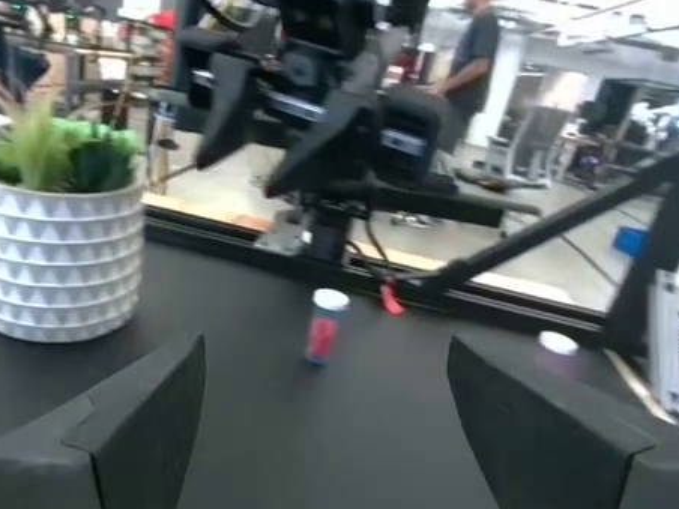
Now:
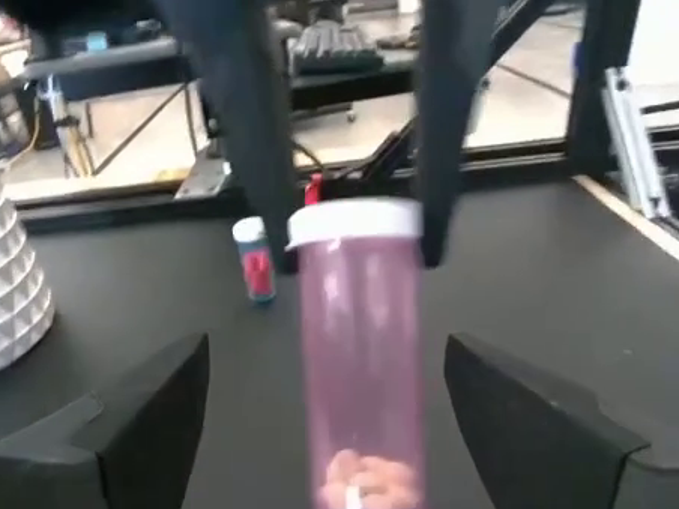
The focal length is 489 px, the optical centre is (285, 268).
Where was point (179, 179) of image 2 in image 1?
[258, 230]
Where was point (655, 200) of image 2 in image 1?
[675, 396]
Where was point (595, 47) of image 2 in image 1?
[652, 249]
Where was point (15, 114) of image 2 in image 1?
[95, 111]
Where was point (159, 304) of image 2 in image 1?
[226, 333]
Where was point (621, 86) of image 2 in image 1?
[667, 288]
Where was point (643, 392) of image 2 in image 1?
out of view
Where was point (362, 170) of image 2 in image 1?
[423, 280]
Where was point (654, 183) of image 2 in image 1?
[677, 381]
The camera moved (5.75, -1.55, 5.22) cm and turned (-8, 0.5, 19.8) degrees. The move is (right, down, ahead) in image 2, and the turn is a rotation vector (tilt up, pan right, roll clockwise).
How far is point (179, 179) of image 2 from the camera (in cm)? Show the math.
Match in image 1: (258, 230)
Lens distortion: small
With the camera's turn undone = (258, 230) rotated by (8, -0.5, -19.8) degrees = (230, 174)
Shift in x = 230 - 179 = 51 px
Pixels from centre = 230 - 285 = -55 px
Depth = (focal length × move right - pixels from centre × move ahead) / shift = (489 × 5.75 - (-55) × 5.22) / 51 = (2811.75 - (-287.1)) / 51 = 3098.85 / 51 = 60.8 cm
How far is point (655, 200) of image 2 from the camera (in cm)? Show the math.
Match in image 1: (675, 396)
Lens distortion: small
With the camera's turn undone = (675, 396) rotated by (8, -0.5, -19.8) degrees = (674, 190)
Shift in x = 674 - 655 = 19 px
Pixels from centre = 674 - 285 = 389 px
Depth = (focal length × move right - pixels from centre × move ahead) / shift = (489 × 5.75 - 389 × 5.22) / 19 = (2811.75 - 2030.58) / 19 = 781.17 / 19 = 41.1 cm
